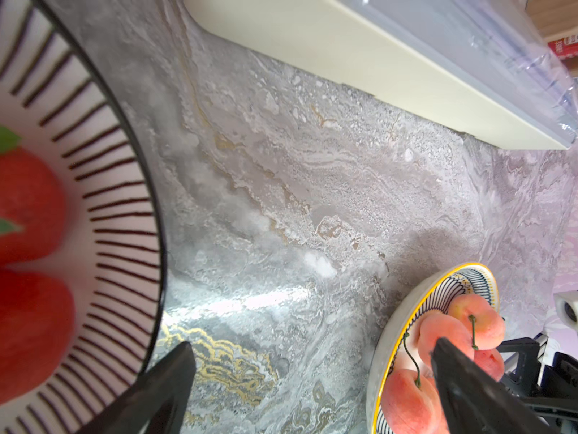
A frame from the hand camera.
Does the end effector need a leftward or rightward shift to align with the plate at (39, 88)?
left
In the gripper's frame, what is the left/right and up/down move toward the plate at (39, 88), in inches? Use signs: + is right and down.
-3.2, -3.4
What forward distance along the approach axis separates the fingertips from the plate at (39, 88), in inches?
0.7
